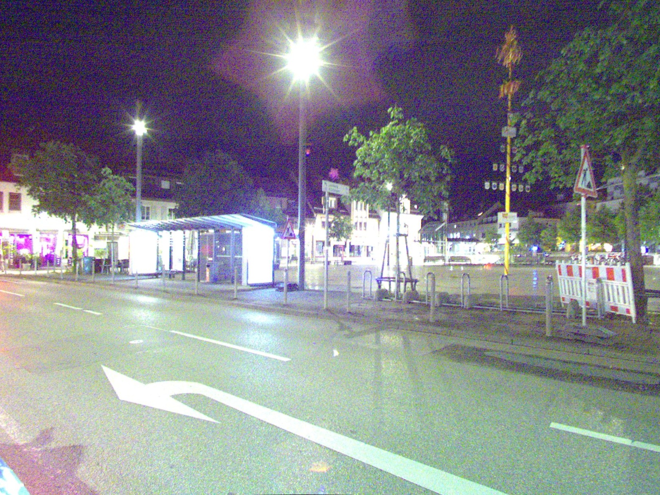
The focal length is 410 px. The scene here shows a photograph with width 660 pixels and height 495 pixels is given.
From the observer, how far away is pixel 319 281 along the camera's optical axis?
1918cm

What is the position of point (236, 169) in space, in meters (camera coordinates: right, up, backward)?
(-7.43, 5.97, -32.23)

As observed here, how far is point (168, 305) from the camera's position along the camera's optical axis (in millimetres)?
11339

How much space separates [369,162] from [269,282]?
18.8ft

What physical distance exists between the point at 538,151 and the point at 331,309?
5686mm

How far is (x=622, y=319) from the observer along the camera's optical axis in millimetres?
8088

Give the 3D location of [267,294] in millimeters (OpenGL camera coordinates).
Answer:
(-2010, -1471, -13099)

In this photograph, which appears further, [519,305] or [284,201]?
[284,201]

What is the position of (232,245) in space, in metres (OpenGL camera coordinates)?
(-4.02, 0.09, -16.68)

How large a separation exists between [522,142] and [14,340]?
1081 centimetres

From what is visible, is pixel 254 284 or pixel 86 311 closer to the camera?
pixel 86 311

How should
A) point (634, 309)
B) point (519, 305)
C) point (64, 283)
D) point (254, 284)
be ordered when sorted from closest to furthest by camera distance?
point (634, 309) → point (519, 305) → point (254, 284) → point (64, 283)

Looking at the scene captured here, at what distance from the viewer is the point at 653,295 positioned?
26.4 feet

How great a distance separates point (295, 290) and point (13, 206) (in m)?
31.1

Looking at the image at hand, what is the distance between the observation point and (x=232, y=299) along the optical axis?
11.8 m

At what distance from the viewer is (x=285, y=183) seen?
182 feet

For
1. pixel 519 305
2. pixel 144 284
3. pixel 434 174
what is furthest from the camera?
pixel 144 284

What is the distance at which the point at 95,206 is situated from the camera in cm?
2238

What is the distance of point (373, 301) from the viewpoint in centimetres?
1126

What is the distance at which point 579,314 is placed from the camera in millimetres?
8449

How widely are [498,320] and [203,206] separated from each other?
2766cm

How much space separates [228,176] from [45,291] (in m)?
19.0

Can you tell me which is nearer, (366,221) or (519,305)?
(519,305)
